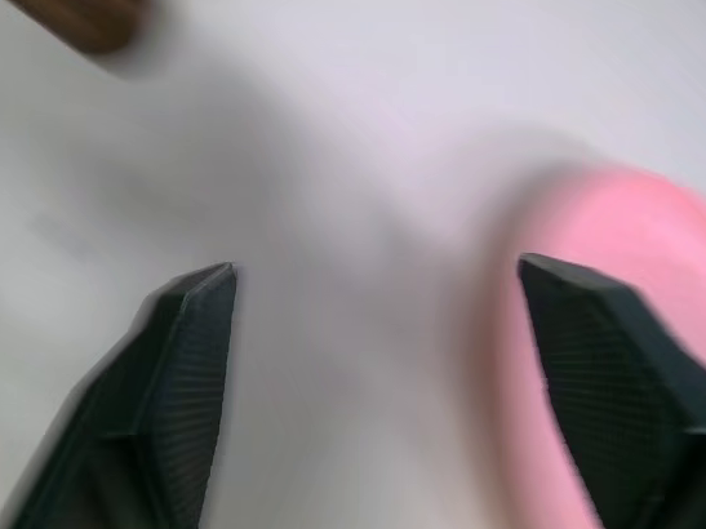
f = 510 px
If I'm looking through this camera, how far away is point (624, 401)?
6.9 centimeters.
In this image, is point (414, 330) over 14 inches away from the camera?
Nope.
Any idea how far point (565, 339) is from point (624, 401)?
1.6 centimeters.
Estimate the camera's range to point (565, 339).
8.4 centimeters.
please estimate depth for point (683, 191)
23.7 centimeters.
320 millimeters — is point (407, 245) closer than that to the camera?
Yep.
